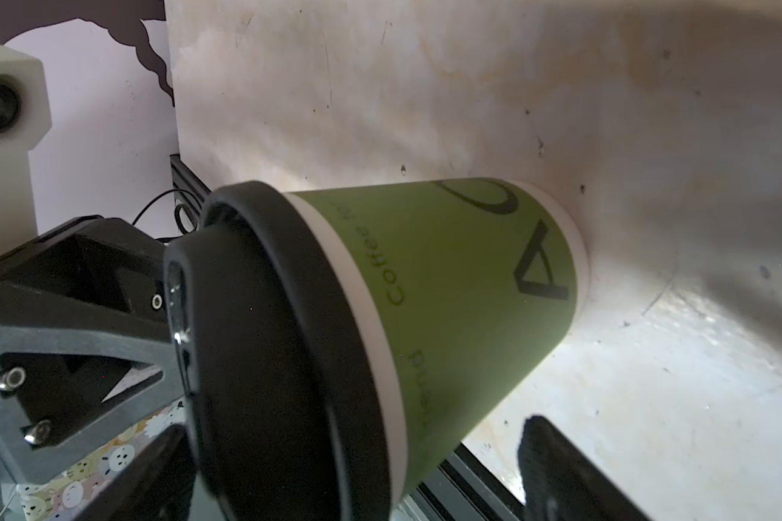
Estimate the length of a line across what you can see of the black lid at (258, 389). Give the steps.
True size: about 3.2 cm
Edges: (189, 407), (367, 363)
Size in pixels = sqrt((367 - 189)^2 + (407 - 363)^2) = 183 px
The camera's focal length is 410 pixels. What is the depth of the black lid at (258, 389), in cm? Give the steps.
Depth = focal length * true size / size in pixels = 410 * 3.2 / 183 = 7.2 cm
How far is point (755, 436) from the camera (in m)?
0.11
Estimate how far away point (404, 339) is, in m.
0.08
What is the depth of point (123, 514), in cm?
6.9
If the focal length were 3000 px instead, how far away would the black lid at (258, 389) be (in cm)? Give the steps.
Depth = focal length * true size / size in pixels = 3000 * 3.2 / 183 = 52.5 cm
